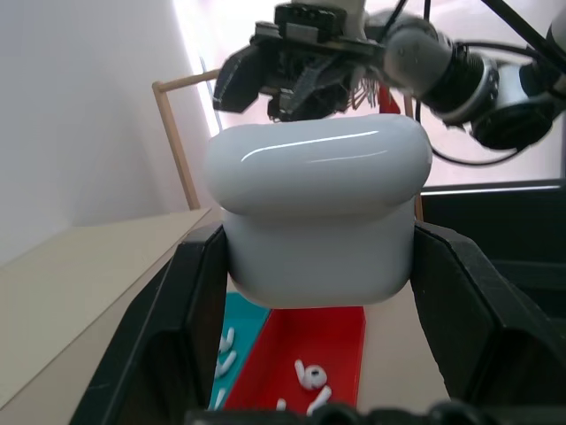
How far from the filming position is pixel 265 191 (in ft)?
0.255

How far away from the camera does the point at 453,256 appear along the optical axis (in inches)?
2.87

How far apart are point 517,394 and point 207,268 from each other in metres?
0.064

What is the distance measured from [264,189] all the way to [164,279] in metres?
0.028

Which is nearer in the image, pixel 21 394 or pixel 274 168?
pixel 274 168

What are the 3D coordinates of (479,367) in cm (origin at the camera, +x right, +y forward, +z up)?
(3.6, 6.3, -2.8)

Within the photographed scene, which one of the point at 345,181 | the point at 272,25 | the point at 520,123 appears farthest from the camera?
the point at 520,123

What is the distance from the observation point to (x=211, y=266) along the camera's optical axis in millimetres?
81

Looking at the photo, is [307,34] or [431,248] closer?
[431,248]

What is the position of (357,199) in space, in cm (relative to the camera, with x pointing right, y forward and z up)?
(1.6, 7.8, 0.3)

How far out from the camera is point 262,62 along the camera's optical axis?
0.207 meters

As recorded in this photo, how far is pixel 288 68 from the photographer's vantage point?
20.8 centimetres

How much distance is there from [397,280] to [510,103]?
0.278 meters

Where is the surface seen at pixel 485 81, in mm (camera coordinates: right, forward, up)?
(165, 284, 108)

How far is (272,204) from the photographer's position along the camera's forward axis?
80 millimetres

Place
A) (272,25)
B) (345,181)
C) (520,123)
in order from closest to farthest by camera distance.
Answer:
(345,181), (272,25), (520,123)

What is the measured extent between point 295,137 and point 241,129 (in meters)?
0.014

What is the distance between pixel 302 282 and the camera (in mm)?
91

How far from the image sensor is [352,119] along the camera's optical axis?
0.078 metres

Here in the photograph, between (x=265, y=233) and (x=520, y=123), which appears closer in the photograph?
(x=265, y=233)

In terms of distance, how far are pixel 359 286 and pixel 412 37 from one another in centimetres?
23.9

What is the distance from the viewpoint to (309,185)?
0.077m

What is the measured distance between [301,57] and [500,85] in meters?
0.193
